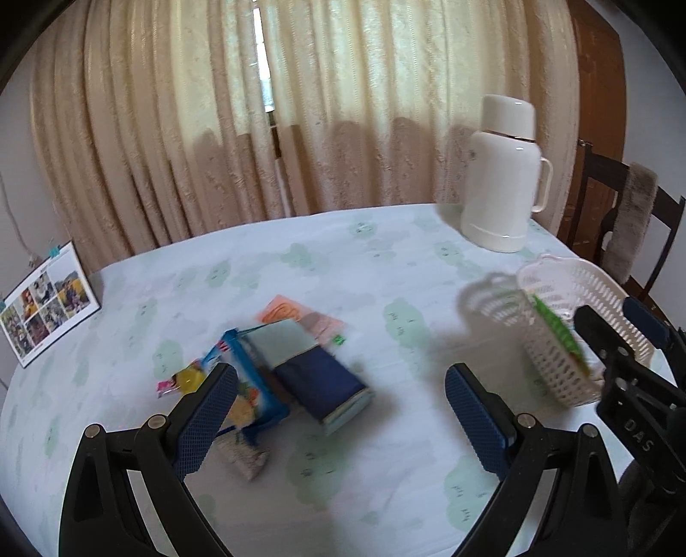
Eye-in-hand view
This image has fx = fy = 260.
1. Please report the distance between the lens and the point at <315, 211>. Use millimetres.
about 889 millimetres
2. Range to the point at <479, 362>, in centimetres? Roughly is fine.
about 23 centimetres
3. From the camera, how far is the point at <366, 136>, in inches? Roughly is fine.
about 30 inches
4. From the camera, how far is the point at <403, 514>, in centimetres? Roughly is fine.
about 13 centimetres
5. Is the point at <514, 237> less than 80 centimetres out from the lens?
yes
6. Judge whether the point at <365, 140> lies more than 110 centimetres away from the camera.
no
